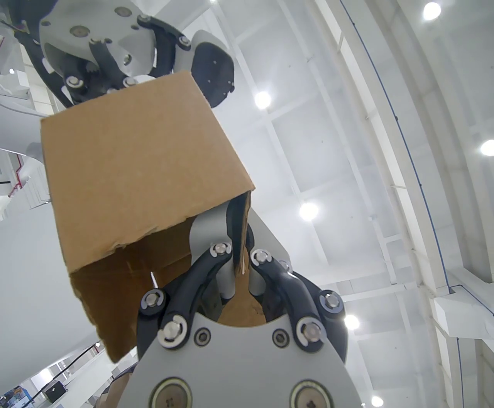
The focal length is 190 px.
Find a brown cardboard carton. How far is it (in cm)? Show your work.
Position in the image: (141, 159)
Endpoints: (61, 249), (235, 153)
Span in pixels = sqrt((235 - 61)^2 + (249 - 153)^2) = 199 px
Physical span: about 9.5 cm
Distance from the camera = focal length * physical span / span in pixels = 190 * 9.5 / 199 = 9.1 cm
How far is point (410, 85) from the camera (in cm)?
353.1
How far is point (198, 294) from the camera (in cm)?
7.4
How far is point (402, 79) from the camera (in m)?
3.561
